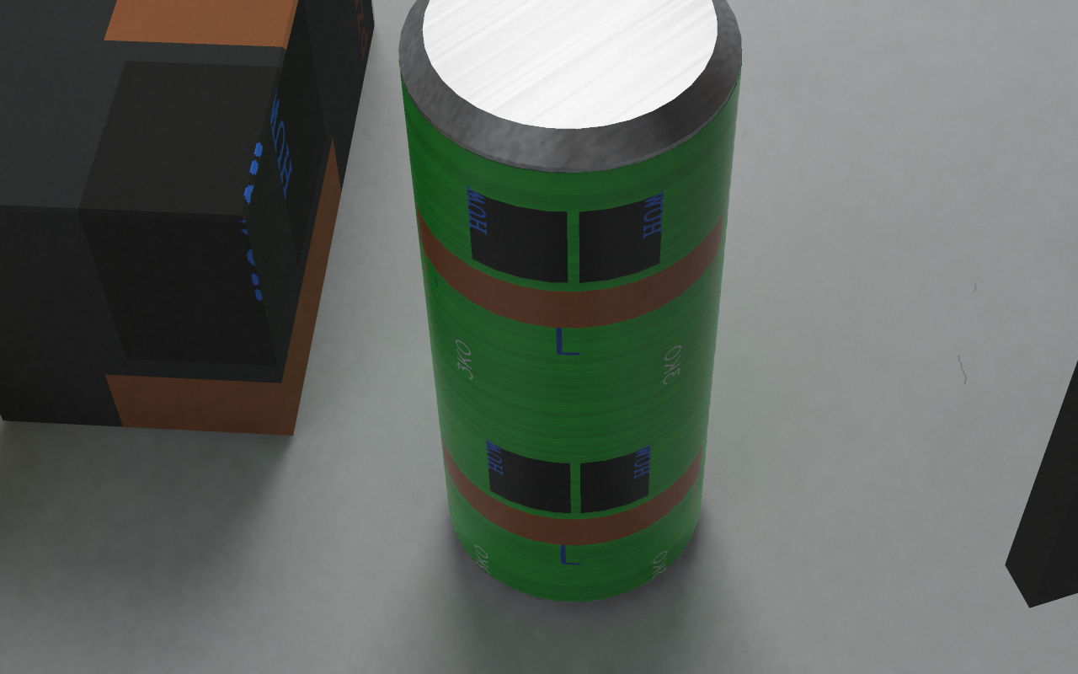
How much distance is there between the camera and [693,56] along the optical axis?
266 mm

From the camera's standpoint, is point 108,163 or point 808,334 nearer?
point 108,163

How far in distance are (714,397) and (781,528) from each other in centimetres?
3.6

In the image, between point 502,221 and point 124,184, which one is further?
point 124,184

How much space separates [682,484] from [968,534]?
0.228 ft

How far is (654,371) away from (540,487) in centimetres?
3.7

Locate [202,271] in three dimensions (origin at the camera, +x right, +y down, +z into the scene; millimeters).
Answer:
(-66, -13, 345)

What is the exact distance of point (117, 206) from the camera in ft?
1.10

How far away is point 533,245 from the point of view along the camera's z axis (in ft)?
0.89

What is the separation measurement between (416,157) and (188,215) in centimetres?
7.2

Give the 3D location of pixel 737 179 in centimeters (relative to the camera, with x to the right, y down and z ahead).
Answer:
(4.8, -3.9, 43.3)

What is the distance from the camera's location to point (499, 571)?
0.36 metres

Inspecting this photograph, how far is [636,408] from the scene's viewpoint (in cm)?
30.8

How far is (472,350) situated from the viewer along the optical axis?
0.988 ft

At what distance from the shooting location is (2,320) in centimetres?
36.3

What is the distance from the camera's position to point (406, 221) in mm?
427

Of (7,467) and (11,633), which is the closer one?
(11,633)
